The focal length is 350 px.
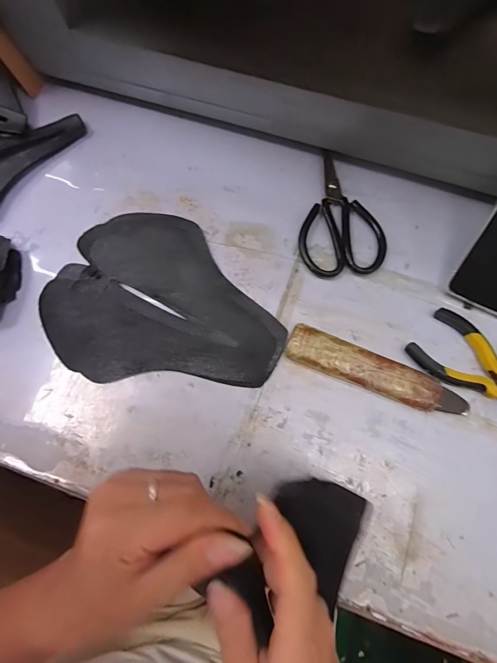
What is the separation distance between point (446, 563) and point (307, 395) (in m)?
0.196

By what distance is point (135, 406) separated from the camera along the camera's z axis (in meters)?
0.376

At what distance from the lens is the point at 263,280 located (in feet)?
1.359

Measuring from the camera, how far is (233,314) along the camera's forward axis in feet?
1.297

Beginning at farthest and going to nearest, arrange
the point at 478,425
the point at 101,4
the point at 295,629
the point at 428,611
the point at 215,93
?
the point at 101,4 → the point at 215,93 → the point at 478,425 → the point at 428,611 → the point at 295,629

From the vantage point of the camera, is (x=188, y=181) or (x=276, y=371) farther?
(x=188, y=181)

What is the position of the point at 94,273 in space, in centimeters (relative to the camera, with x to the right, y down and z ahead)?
(-17.9, -6.7, 41.2)

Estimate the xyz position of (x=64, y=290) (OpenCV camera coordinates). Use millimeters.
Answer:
(-212, -47, 406)

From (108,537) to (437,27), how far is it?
0.556 metres

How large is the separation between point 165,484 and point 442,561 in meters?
0.282

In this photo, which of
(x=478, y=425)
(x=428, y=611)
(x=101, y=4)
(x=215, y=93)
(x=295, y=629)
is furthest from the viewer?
(x=101, y=4)

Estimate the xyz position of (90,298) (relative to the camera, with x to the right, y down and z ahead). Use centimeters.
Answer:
(-18.0, -3.8, 40.2)

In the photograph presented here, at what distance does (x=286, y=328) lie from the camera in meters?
0.396

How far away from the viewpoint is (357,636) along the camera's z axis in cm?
98.6

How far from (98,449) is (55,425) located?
55 mm

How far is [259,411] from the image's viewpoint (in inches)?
14.61

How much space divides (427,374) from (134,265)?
0.344 meters

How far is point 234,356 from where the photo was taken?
379 mm

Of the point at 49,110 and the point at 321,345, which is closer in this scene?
the point at 321,345

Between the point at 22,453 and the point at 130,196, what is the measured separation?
320mm

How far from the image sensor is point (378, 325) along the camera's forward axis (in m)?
0.396

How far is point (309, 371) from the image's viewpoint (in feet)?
1.255

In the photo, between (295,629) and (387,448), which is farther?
(387,448)
